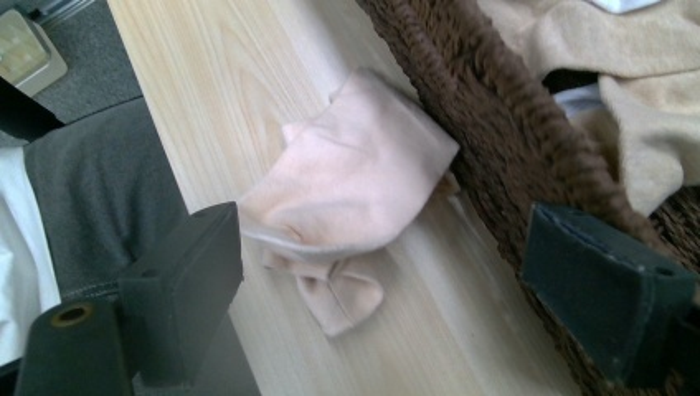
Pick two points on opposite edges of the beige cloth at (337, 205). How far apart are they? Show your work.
Physical size ≈ 10.9 cm
Endpoints: (296, 274), (402, 98)
Apparent size = sqrt((402 - 296)^2 + (274 - 98)^2) = 205 px
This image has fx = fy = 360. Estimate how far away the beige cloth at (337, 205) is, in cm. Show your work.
Distance = focal length * physical size / apparent size = 360 * 10.9 / 205 = 19.1 cm
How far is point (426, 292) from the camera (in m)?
0.195
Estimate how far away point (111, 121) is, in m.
0.346
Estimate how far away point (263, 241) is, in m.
0.152
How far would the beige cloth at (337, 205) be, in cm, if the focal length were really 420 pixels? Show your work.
Distance = focal length * physical size / apparent size = 420 * 10.9 / 205 = 22.3 cm
